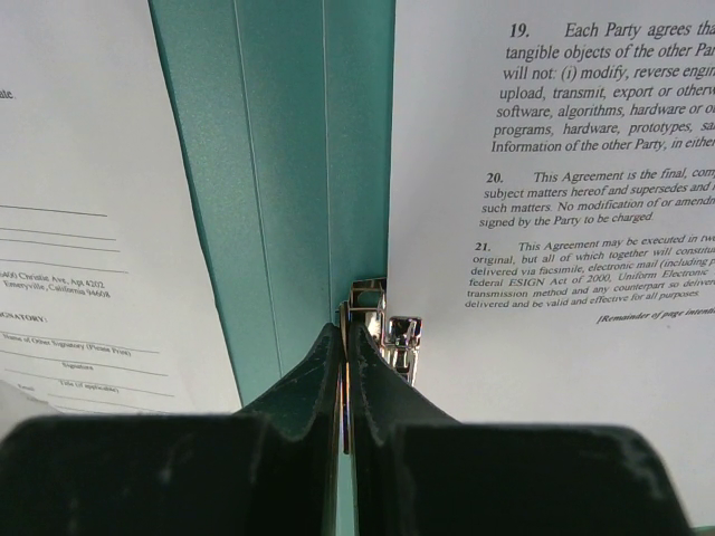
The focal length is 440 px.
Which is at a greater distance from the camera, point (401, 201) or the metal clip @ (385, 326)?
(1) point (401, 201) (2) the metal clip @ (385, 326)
2
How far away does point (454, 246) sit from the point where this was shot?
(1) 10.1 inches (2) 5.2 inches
2
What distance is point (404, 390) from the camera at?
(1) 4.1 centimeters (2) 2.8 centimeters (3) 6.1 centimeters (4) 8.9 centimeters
4
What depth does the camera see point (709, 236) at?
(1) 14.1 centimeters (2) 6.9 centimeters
1
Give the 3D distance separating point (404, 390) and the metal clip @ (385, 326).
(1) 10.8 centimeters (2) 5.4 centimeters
2
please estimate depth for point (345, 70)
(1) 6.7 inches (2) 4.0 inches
2
